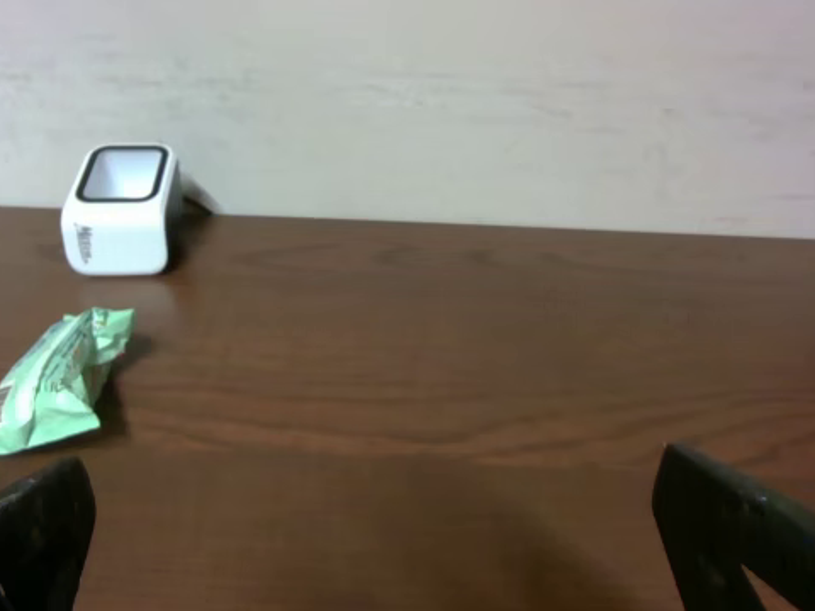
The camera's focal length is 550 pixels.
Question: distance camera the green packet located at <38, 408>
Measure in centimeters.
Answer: About 29.8 centimeters

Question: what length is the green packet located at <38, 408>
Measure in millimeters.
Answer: About 102 millimeters

